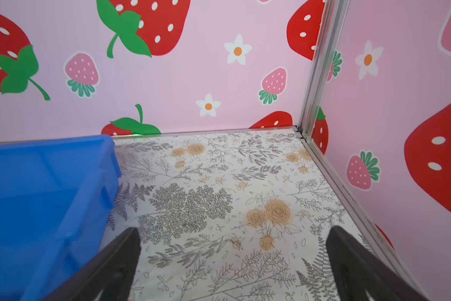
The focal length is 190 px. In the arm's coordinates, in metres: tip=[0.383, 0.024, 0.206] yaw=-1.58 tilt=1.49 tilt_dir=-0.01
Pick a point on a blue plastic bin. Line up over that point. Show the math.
Blue plastic bin: at (38, 190)
Where the gripper would land: below the image
Error right in the image ≈ -0.331 m
Error up in the image ≈ 0.184 m
Image right, in the arm's axes = (cos(yaw), sin(yaw)) = (cos(-1.58), sin(-1.58)) = (-0.009, -1.000)
Image up, in the arm's axes = (-sin(yaw), cos(yaw)) = (1.000, -0.009)
Move = error right * image right + error up * image up = -0.331 * (-0.009, -1.000) + 0.184 * (1.000, -0.009) = (0.187, 0.329) m
Goal = tip + move = (0.383, 0.024) + (0.187, 0.329) = (0.570, 0.353) m
Distance to move = sqrt(0.187^2 + 0.329^2) = 0.378 m
Already lined up (within 0.02 m)? 0.378 >= 0.02, so no
